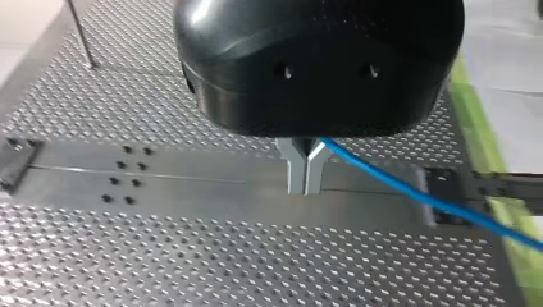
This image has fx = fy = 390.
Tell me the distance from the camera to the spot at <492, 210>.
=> 55.2 cm
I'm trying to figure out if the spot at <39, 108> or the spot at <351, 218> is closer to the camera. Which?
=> the spot at <351, 218>
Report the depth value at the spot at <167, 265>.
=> 47.5 cm
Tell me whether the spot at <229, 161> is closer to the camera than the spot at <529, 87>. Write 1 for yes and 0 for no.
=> 1
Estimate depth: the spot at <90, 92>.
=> 66.6 cm
